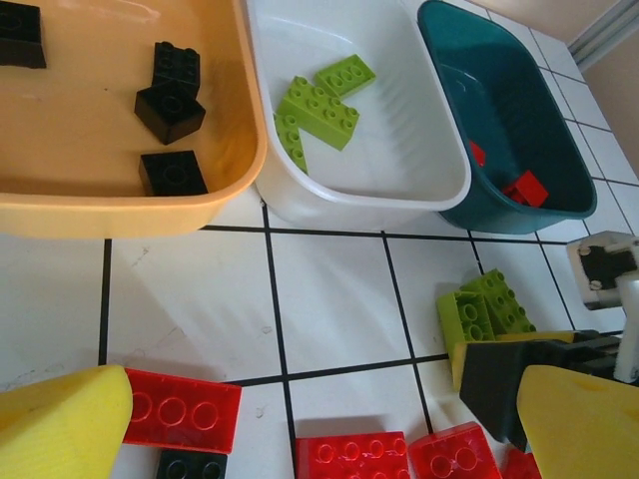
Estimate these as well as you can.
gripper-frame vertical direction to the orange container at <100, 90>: up
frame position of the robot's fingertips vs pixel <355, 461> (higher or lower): higher
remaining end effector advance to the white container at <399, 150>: 29.0 cm
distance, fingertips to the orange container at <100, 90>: 26.3 cm
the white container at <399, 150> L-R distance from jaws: right by 7.2 cm
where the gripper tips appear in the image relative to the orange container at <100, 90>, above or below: below
